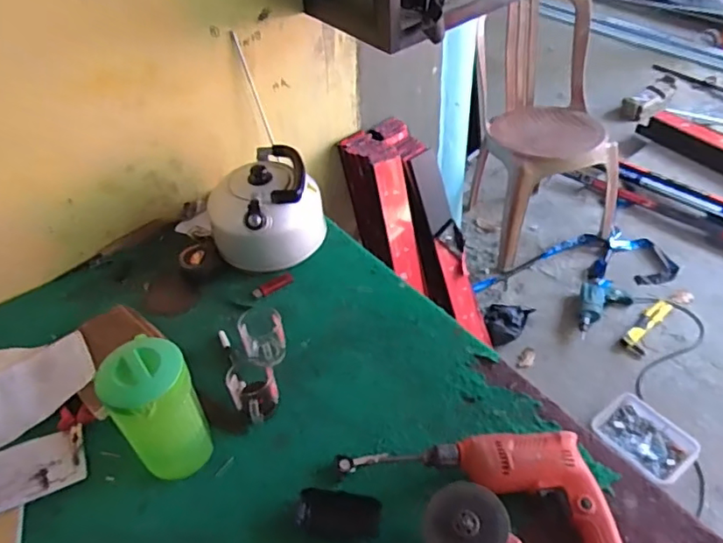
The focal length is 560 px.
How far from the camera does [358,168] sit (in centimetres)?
139.1

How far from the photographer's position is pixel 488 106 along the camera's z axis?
6.504ft

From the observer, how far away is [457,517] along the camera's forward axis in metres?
0.664

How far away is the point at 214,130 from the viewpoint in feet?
3.961

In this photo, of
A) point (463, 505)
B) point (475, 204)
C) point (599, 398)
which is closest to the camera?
point (463, 505)

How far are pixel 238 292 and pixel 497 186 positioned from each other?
5.497 ft

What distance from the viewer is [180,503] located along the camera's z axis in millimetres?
770

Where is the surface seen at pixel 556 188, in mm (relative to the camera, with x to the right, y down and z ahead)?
(800, -340, 2320)

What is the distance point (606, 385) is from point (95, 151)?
1444 millimetres

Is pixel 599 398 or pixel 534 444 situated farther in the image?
pixel 599 398

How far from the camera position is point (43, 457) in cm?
80.9

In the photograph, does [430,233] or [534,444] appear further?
[430,233]

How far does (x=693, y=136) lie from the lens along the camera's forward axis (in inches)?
93.52

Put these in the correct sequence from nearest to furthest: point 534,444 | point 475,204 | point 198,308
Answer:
point 534,444 → point 198,308 → point 475,204

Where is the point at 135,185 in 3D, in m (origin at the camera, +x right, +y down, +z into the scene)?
(-0.474, -0.181, 1.184)

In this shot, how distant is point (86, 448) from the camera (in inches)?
32.69

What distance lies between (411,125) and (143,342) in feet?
3.394

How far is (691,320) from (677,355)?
17.6cm

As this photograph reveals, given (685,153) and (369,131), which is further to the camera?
(685,153)

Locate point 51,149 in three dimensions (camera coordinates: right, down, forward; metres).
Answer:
(-0.664, -0.261, 1.209)

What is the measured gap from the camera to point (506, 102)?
78.88 inches

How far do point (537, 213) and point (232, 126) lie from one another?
139.9cm

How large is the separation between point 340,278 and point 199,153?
435 millimetres
